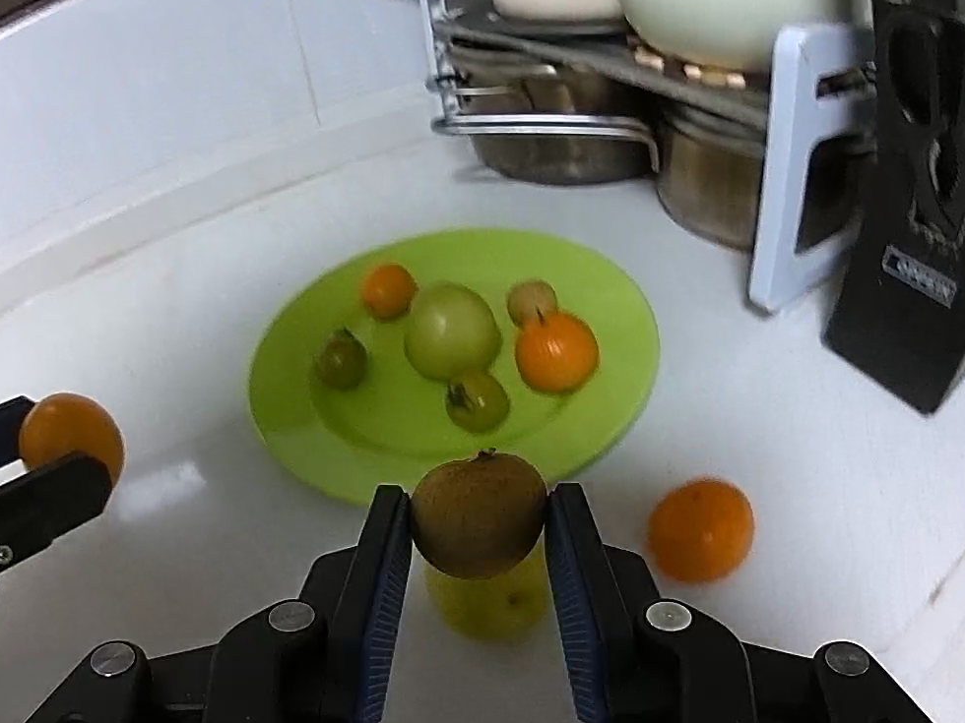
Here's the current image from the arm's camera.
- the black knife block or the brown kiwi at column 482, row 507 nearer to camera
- the brown kiwi
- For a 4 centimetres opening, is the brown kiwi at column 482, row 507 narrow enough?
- yes
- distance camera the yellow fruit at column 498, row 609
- 18.7 centimetres
